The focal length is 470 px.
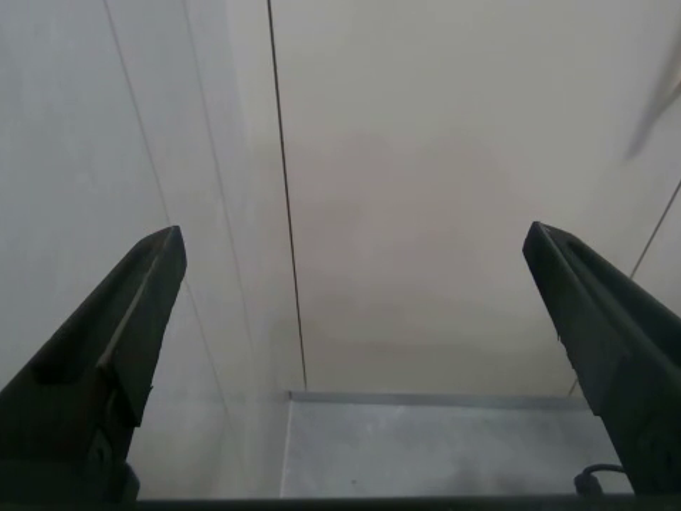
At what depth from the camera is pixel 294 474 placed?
71.7cm

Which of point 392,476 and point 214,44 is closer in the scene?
point 214,44

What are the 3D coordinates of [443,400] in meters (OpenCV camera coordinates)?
(0.179, 0.255, 0.812)

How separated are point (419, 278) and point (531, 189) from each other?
6.50 inches

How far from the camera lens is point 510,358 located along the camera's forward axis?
26.87 inches

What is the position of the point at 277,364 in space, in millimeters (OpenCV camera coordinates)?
(-93, 158, 666)

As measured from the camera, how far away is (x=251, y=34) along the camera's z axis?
1.330 feet

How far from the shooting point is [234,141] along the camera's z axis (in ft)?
1.412

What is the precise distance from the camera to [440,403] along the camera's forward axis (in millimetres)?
816

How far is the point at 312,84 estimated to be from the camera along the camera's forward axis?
1.428ft

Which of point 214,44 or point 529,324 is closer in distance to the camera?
point 214,44

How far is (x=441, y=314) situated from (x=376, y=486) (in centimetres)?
30.5

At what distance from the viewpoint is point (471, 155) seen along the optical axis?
48.1 centimetres

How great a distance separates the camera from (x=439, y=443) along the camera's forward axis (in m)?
0.770

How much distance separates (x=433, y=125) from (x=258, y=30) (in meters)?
0.186

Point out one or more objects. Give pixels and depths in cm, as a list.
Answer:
- floor [440, 440]: 77.4 cm

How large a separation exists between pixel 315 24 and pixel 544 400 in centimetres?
72.0
